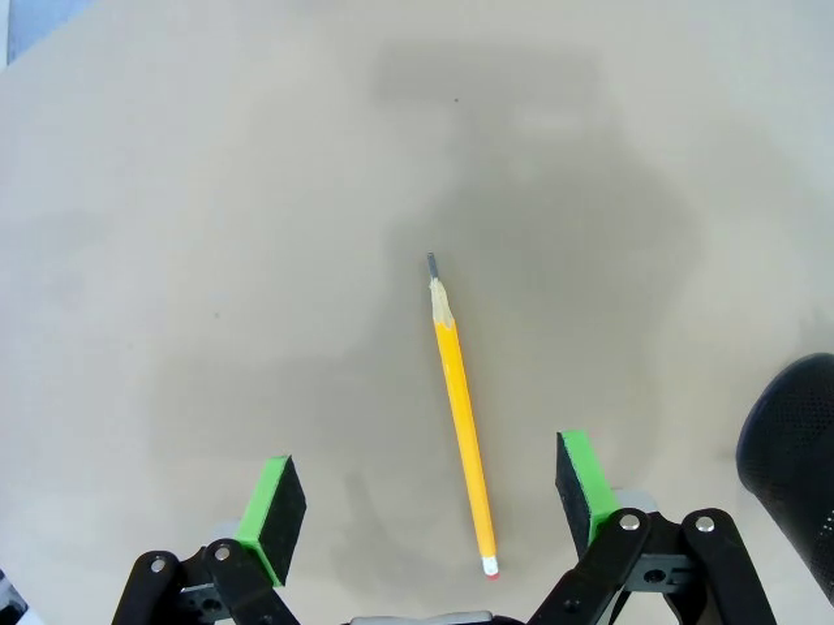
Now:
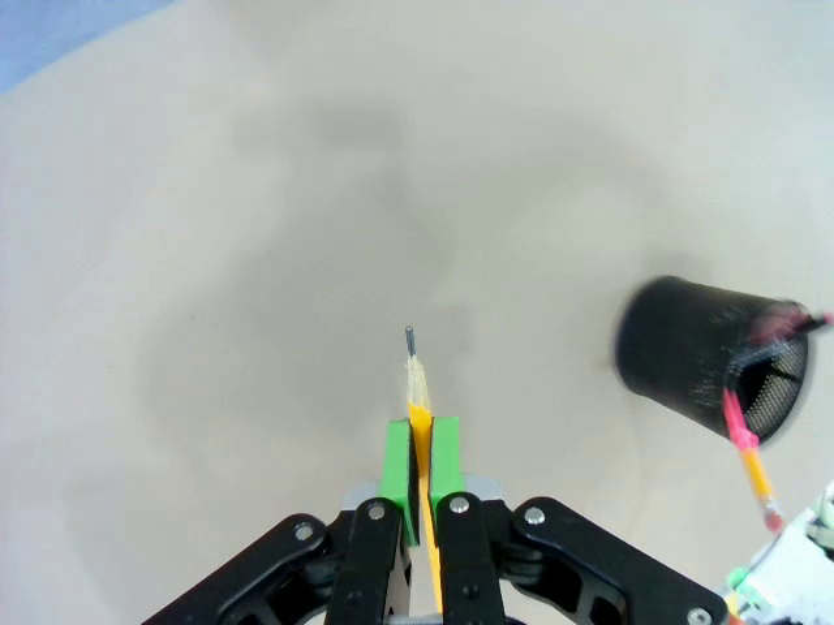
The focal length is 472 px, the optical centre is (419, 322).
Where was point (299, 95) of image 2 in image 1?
[365, 43]
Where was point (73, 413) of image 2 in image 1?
[91, 388]
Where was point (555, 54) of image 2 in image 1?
[738, 26]
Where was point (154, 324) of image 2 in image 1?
[172, 315]
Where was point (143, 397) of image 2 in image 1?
[159, 390]
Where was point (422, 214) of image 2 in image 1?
[524, 227]
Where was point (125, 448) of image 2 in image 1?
[140, 436]
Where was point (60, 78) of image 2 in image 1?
[90, 19]
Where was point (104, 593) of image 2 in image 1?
[115, 557]
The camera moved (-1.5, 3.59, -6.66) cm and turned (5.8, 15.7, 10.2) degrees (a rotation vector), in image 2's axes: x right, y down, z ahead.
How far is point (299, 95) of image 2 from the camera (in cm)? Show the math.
Match in image 1: (365, 43)
Lens distortion: too large to triangulate
Estimated depth ≈ 20.7 cm
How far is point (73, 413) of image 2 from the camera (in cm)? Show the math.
Match in image 1: (91, 388)
Lens distortion: too large to triangulate
Estimated depth ≈ 21.1 cm
